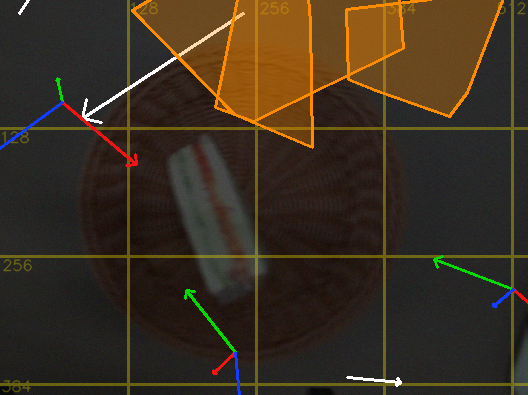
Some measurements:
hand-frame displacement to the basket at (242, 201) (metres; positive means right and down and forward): [0.047, -0.040, 0.258]
